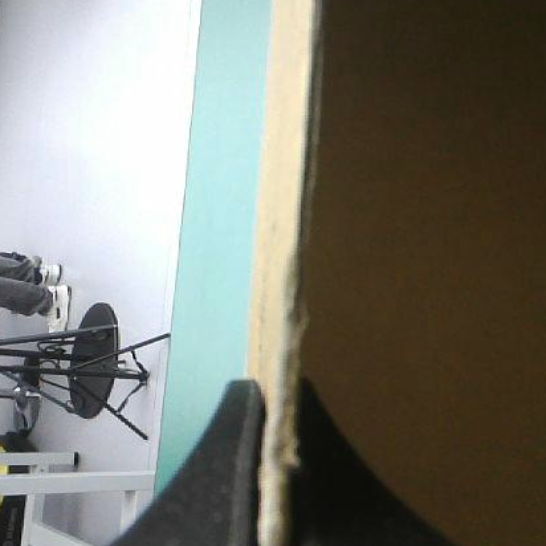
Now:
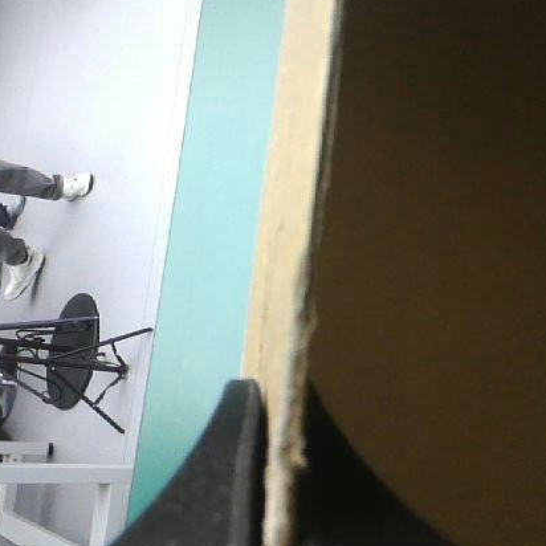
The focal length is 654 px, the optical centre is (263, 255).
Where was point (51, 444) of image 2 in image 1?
[76, 453]
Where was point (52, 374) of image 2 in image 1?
[74, 384]
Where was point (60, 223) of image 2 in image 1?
[75, 234]
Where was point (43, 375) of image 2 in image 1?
[65, 385]
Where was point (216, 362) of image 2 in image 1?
[230, 364]
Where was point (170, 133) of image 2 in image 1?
[179, 138]
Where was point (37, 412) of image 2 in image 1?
[62, 422]
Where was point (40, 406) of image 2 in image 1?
[64, 416]
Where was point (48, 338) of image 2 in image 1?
[69, 348]
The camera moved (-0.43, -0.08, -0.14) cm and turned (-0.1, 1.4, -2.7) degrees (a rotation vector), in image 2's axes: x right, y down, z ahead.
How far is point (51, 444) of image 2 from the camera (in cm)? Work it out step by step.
Match in image 1: (76, 453)
Lens distortion: small
Corrected for the turn = (76, 453) rotated by (0.1, -1.4, 2.7) degrees = (50, 444)
Shift in x = 50 - 51 = -1 px, too small to triangulate
Depth by eye ≈ 287.9 cm
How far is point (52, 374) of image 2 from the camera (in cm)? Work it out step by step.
Match in image 1: (74, 384)
Lens distortion: small
Corrected for the turn = (74, 384) rotated by (0.1, -1.4, 2.7) degrees = (51, 374)
Shift in x = 51 - 52 = -1 px, too small to triangulate
Depth by eye ≈ 290.4 cm
